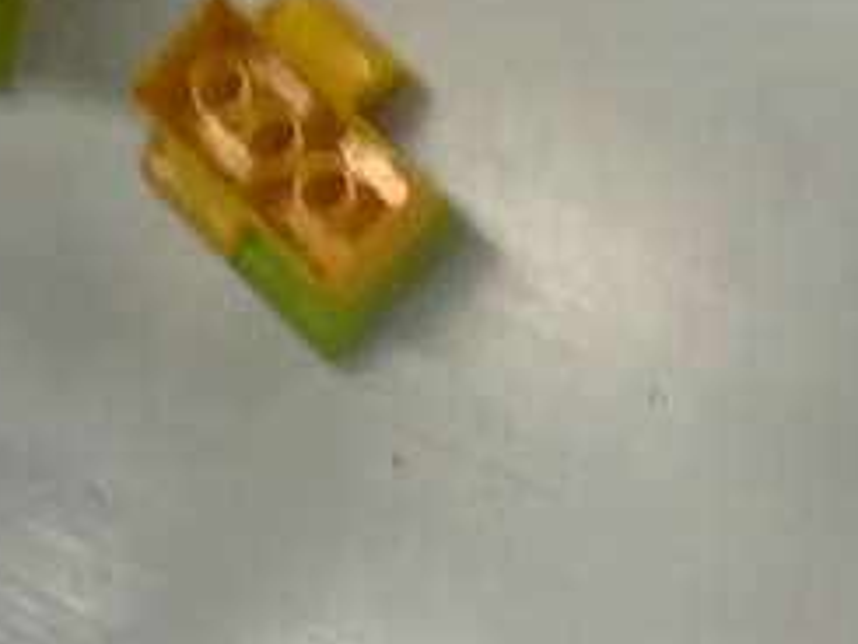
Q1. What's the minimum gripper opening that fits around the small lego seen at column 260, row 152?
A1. That'd be about 7.0 centimeters.

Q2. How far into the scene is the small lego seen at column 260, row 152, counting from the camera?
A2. Its depth is about 29.2 centimeters.

